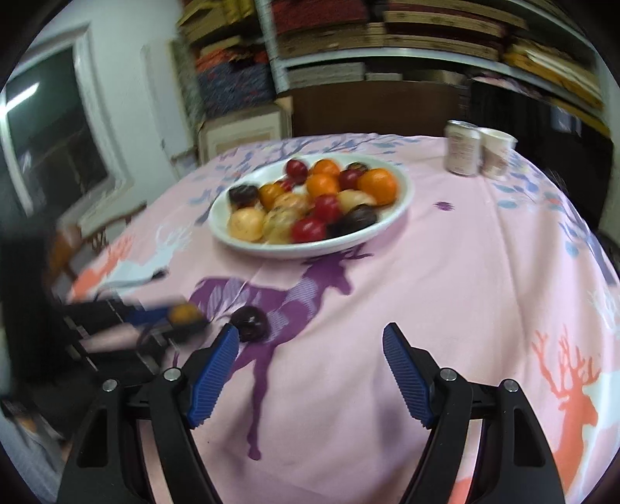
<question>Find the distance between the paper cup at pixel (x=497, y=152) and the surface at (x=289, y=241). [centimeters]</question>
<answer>37.7</answer>
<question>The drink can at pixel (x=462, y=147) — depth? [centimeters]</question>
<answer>29.9</answer>
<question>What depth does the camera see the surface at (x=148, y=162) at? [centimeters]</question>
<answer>104.3</answer>
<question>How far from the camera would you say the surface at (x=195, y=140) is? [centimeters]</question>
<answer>128.9</answer>
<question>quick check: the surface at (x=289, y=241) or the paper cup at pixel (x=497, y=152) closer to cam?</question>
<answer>surface at (x=289, y=241)</answer>
